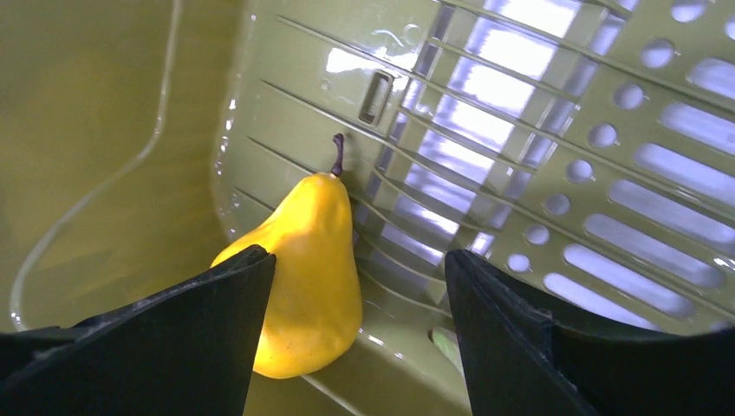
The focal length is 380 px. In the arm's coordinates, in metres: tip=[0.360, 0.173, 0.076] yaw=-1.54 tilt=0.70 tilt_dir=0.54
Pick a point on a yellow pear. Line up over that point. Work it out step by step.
Yellow pear: pixel (312, 321)
Where the gripper would land: (390, 222)
Error right in the picture ≈ -0.015 m
Error up in the picture ≈ -0.029 m
Picture right, in the arm's axes = (cos(yaw), sin(yaw)) = (cos(-1.54), sin(-1.54)) = (0.031, -1.000)
Picture up, in the arm's axes = (-sin(yaw), cos(yaw)) = (1.000, 0.031)
Move = error right · picture right + error up · picture up = -0.015 · (0.031, -1.000) + (-0.029) · (1.000, 0.031) = (-0.029, 0.014) m
Target = tip + move = (0.360, 0.173) + (-0.029, 0.014) = (0.331, 0.187) m
Length of the move = √((-0.029)² + 0.014²) = 0.032 m
Lined up before moving (within 0.02 m)? 0.032 ≥ 0.02, so no
